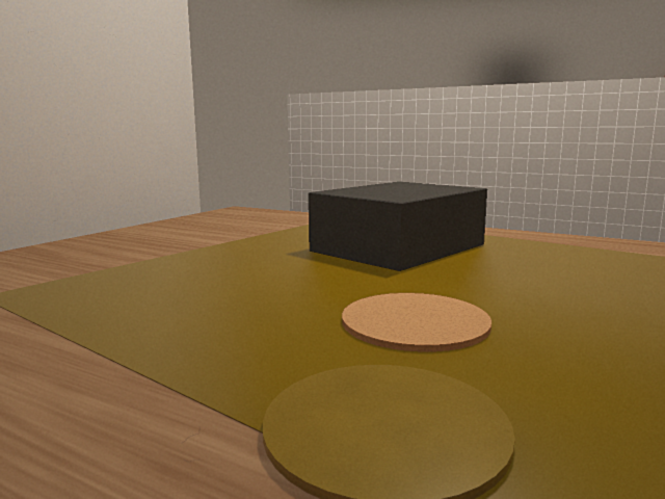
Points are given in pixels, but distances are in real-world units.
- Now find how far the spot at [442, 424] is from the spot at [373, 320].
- 114 mm
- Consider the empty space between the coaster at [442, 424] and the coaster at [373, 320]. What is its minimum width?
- 27 mm
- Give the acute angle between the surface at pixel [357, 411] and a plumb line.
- 90 degrees
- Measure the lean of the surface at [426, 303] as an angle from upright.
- 90 degrees
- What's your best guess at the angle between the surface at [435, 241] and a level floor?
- 90 degrees
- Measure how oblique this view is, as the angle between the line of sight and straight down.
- 77 degrees
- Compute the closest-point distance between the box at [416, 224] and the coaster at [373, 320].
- 70 mm
